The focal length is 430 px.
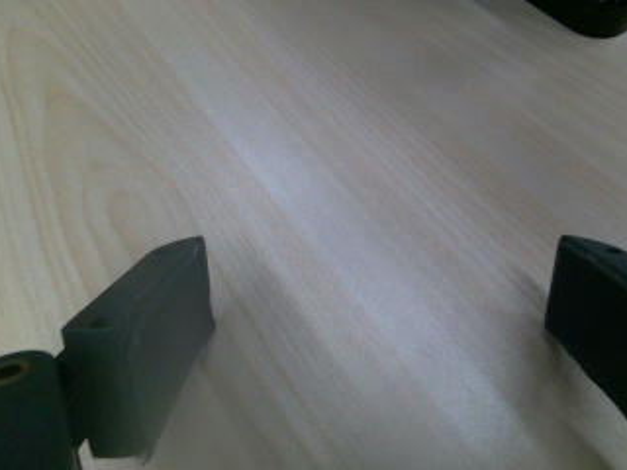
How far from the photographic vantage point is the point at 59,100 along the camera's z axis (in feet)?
0.478

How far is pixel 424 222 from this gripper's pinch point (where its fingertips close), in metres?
0.017

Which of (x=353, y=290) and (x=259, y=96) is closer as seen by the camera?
(x=353, y=290)

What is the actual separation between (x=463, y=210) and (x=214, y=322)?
7.1cm

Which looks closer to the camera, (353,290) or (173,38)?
(353,290)

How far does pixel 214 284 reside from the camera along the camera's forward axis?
109 millimetres

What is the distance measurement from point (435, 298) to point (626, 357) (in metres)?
0.042

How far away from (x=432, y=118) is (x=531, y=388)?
3.21 inches

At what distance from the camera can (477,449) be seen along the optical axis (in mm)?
86

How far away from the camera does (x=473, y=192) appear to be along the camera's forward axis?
116mm

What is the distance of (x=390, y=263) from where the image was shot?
0.108 meters

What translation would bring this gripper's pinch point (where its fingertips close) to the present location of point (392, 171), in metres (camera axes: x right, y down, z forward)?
(0.007, -0.025, 0.010)

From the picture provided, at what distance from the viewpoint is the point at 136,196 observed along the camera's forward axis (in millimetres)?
124

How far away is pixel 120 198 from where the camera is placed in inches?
4.89

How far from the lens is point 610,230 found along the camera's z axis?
108 mm

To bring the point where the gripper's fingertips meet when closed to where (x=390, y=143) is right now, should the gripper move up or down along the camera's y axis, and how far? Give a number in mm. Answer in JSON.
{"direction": "up", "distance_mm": 34}

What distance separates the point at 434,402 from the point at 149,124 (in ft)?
0.378

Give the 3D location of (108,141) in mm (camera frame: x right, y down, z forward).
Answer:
(-63, -29, 135)

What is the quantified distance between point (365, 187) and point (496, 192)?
0.120ft

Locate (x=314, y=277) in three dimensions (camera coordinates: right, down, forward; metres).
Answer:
(0.000, 0.011, 0.108)

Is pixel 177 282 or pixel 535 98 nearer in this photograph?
pixel 177 282

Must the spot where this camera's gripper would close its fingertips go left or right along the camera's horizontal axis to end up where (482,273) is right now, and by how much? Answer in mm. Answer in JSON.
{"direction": "right", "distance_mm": 27}

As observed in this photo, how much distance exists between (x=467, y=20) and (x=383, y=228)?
0.094 m

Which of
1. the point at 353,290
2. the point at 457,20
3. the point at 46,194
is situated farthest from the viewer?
the point at 457,20

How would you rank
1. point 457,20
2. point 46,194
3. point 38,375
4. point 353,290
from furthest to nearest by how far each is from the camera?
point 457,20
point 46,194
point 353,290
point 38,375

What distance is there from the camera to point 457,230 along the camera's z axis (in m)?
0.111

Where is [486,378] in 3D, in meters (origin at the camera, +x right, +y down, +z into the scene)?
(0.039, 0.032, 0.093)
